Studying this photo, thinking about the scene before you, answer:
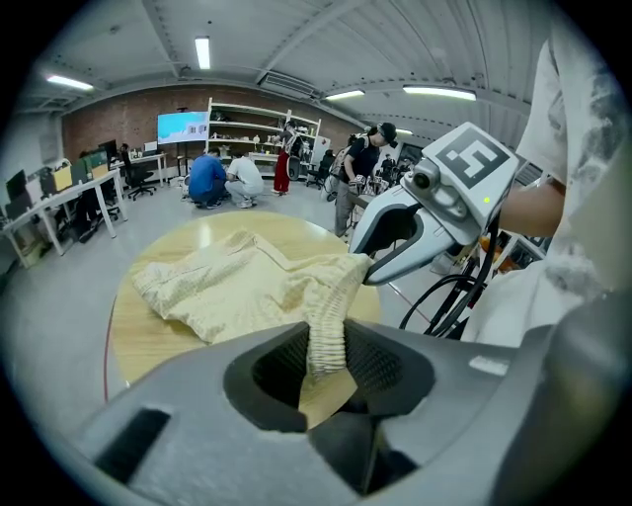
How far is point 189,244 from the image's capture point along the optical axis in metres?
0.308

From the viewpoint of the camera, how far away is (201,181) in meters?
1.670

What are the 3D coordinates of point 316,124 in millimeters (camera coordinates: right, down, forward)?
(-92, -3693, 3642)

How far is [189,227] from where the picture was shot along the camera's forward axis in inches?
14.41

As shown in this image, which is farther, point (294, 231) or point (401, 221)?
point (294, 231)

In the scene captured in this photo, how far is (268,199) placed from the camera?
2.731 m

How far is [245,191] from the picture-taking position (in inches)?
78.20

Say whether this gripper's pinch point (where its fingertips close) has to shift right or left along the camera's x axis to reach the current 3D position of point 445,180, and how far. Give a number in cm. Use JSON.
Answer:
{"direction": "right", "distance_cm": 12.0}

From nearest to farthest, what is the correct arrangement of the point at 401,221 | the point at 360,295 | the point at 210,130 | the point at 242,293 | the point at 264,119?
the point at 401,221
the point at 242,293
the point at 360,295
the point at 210,130
the point at 264,119

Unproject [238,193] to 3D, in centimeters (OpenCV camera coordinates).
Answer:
(-124.1, -85.5, 204.0)

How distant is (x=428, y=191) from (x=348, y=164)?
1506mm

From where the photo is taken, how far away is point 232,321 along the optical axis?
7.16 inches

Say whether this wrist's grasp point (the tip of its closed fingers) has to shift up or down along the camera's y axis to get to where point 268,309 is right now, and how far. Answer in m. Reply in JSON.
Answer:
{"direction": "down", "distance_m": 0.039}

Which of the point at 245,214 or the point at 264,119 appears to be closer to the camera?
the point at 245,214

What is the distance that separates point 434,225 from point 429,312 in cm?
165.3

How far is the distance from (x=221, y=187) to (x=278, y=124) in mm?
3111

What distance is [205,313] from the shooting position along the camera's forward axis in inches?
7.01

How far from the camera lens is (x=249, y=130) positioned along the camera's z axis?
10.565ft

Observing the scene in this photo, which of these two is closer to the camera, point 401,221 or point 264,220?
point 401,221

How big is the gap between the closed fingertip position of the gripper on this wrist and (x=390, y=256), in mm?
89

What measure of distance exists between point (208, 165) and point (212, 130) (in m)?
2.397

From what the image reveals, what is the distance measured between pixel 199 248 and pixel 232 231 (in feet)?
0.354

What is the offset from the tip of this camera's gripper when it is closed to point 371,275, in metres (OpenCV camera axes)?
(0.047, -0.026, 0.041)

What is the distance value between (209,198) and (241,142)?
2.536m

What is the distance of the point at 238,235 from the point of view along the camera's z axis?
351 mm

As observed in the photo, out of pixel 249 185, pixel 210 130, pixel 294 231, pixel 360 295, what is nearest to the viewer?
pixel 360 295

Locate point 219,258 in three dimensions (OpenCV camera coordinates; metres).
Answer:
(-0.218, 0.021, 0.290)
